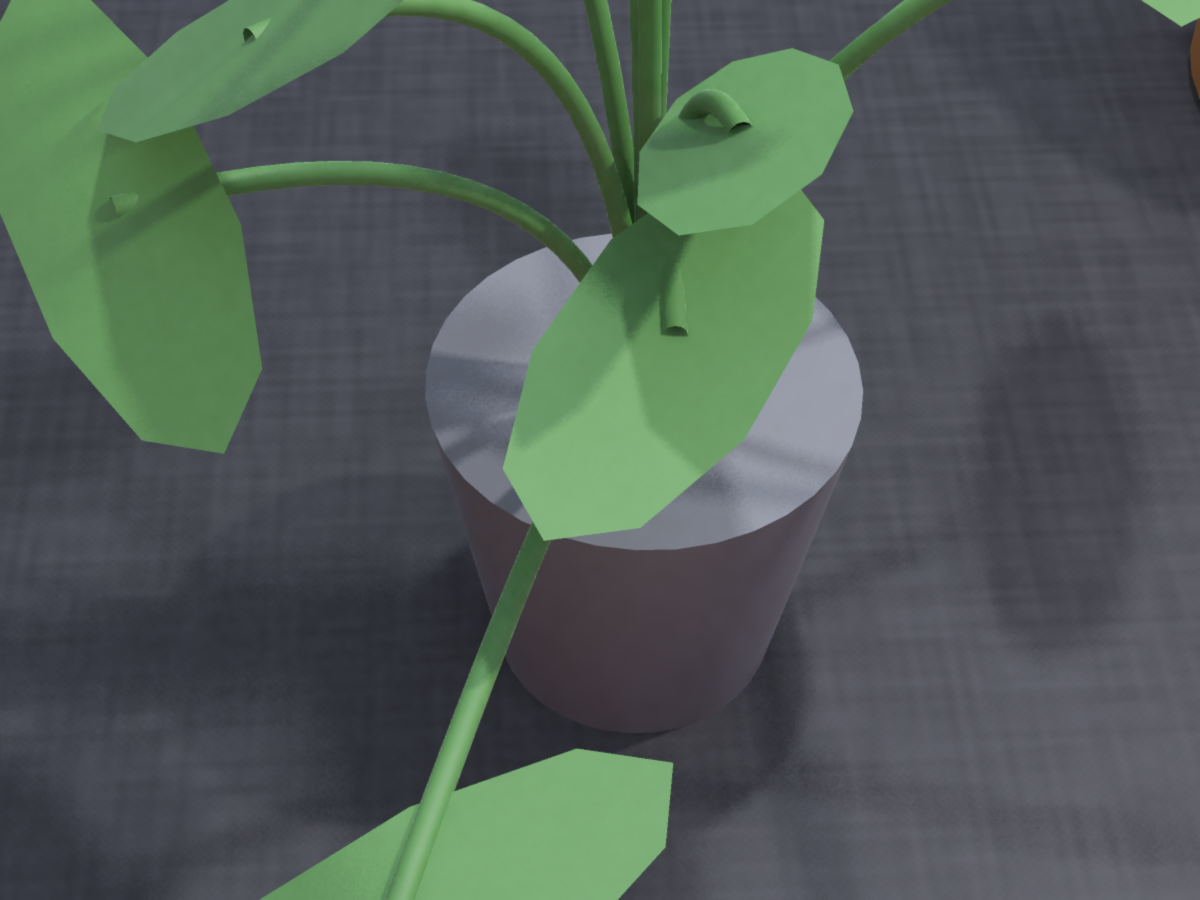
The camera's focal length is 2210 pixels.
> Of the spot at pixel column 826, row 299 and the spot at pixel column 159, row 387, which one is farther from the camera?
The spot at pixel column 826, row 299
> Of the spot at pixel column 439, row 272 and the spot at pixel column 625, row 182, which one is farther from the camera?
The spot at pixel column 439, row 272
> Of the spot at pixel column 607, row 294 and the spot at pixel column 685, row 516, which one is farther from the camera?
The spot at pixel column 685, row 516
